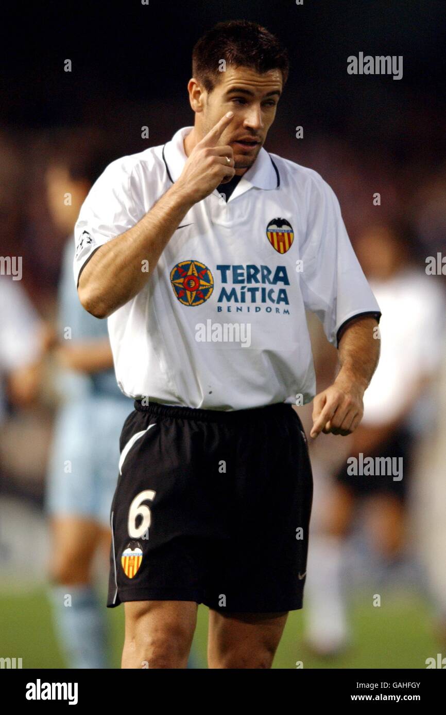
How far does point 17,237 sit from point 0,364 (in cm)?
89

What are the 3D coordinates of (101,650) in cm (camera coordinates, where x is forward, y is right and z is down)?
(713, -44, 107)

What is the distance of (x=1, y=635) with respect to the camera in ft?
25.5

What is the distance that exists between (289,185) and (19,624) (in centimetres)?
374

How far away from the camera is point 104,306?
4375mm

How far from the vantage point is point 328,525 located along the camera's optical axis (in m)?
8.64

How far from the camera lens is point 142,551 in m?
4.44

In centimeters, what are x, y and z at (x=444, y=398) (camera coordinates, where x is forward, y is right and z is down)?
(845, 96, 18)

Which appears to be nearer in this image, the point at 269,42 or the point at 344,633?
the point at 269,42

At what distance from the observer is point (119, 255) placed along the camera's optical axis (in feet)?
14.3

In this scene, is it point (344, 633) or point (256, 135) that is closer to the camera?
point (256, 135)

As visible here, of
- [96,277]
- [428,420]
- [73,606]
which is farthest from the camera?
[428,420]

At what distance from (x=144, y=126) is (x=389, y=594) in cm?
243

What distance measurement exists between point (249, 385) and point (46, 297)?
508 centimetres

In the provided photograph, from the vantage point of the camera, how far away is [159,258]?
4520 millimetres

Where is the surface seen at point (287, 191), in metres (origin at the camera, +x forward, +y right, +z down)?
(5.04, 0.17, -0.43)

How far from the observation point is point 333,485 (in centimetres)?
876

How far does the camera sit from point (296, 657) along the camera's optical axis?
26.1 ft

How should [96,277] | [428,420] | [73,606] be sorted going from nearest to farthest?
[96,277], [73,606], [428,420]

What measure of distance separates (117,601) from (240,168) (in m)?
1.14

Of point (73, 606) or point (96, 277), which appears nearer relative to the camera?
point (96, 277)

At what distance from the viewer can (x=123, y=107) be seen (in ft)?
29.8

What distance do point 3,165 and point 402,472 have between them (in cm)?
245
